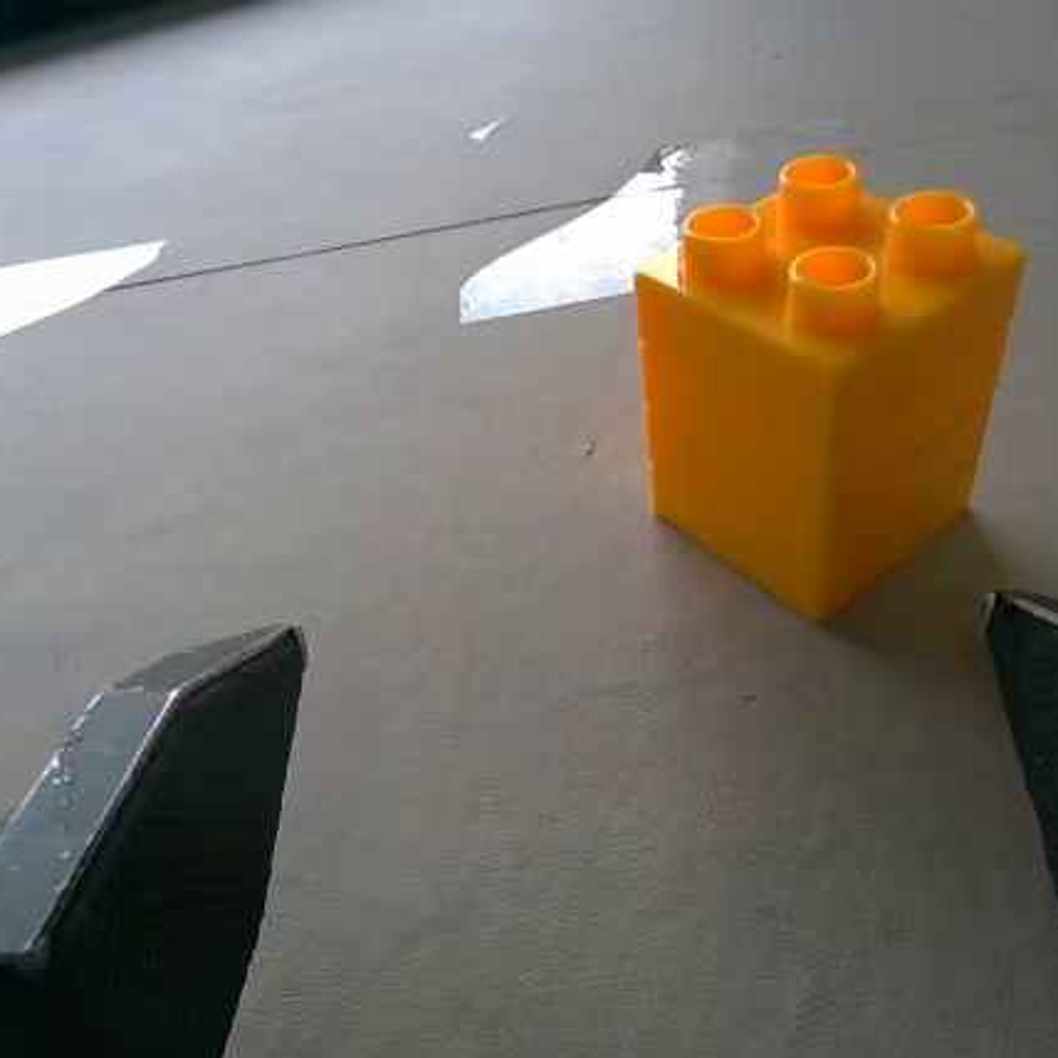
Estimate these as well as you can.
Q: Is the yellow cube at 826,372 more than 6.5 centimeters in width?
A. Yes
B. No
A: B.
